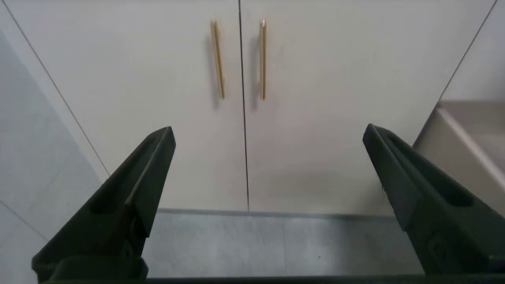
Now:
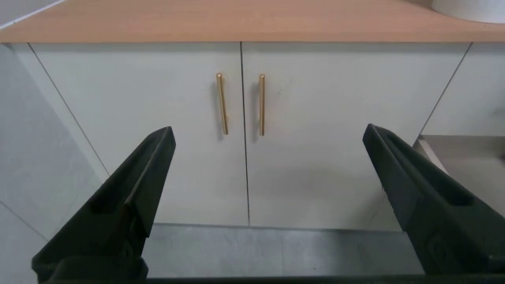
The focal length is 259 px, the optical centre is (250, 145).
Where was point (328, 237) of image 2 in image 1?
[333, 225]
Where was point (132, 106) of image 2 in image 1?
[118, 66]
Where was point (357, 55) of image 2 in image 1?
out of view
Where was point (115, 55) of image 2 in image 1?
[96, 1]
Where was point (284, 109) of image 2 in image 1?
[287, 68]
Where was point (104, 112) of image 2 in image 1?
[87, 74]
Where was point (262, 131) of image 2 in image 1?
[263, 93]
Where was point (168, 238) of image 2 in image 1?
[162, 226]
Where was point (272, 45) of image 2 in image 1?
out of view
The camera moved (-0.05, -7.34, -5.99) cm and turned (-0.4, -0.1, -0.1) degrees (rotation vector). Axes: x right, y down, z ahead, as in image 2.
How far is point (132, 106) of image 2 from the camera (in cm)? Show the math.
Match in image 1: (118, 66)
Lens distortion: small
Without the rotation = (118, 66) rotated by (0.4, 0.1, 0.1) degrees = (118, 64)
Shift in y = 64 − 106 = -42 px
Pixels from centre = 64 − 145 = -81 px
Depth = (focal length × move down − pixels from centre × move ahead) ÷ shift = (259 × (-7.34) − (-81) × (-5.99)) ÷ (-42) = (-1901.06 − 485.19) ÷ (-42) = -2386.25 ÷ (-42) = 56.8 cm
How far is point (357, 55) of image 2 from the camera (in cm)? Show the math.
Match in image 1: out of view, so can't triangulate
Estimated depth ≈ 46.5 cm
